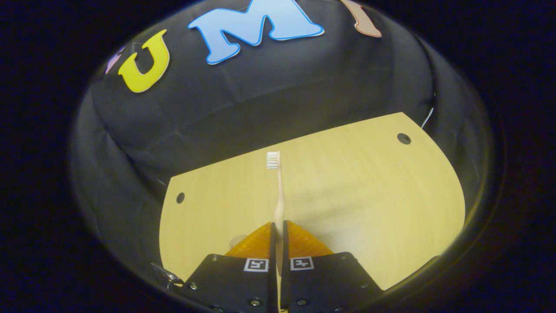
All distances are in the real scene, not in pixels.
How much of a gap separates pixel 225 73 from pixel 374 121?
0.507m

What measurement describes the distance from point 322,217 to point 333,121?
347 millimetres

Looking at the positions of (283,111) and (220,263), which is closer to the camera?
(220,263)

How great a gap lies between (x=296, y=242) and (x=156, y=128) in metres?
0.627

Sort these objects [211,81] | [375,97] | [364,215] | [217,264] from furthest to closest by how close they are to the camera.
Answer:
[375,97], [211,81], [364,215], [217,264]

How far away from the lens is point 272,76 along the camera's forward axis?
303mm

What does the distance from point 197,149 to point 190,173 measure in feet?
0.390

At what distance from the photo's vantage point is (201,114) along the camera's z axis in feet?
1.276

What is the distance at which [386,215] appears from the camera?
0.734 ft

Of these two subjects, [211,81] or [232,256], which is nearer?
[232,256]

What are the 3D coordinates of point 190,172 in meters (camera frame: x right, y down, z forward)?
(-0.350, 0.012, 0.529)

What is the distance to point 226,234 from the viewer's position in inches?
12.41

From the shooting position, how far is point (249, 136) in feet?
1.547

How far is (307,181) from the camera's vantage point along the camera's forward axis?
13.81 inches

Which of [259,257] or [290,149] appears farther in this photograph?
[290,149]

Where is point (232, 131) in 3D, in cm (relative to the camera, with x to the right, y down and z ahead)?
(-13.9, -14.6, 45.3)

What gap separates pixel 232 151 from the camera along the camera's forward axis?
52.4 centimetres

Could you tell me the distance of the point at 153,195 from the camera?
67.9 centimetres

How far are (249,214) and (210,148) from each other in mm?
330

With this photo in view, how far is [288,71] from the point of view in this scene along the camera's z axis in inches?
11.39

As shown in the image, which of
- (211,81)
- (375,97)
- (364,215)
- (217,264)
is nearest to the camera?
(217,264)

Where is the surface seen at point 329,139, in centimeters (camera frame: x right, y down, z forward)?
(17.1, -10.8, 41.0)

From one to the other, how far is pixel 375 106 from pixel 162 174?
1.079 m
